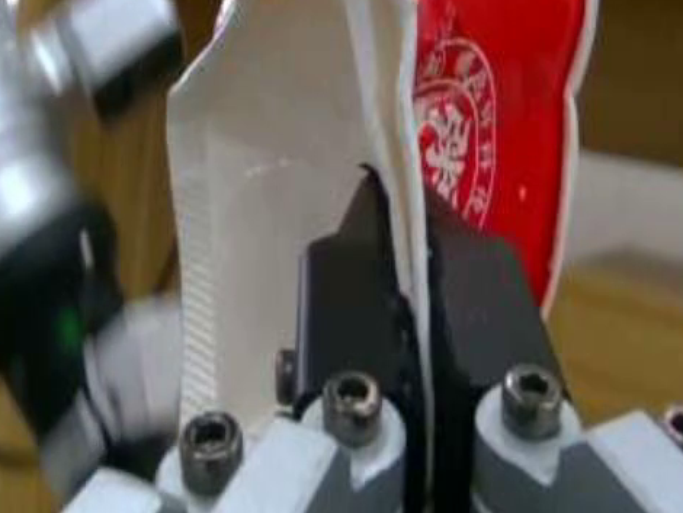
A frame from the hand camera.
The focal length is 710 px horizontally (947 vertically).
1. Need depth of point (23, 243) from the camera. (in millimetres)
It's roughly 222 mm from the lens.
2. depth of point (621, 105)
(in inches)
The depth is 31.6 in.
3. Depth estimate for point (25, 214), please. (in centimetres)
Roughly 22.5 cm.
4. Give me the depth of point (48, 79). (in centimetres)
It's about 24.4 cm away.
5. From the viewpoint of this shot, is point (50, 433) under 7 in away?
no
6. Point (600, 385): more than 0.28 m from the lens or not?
yes
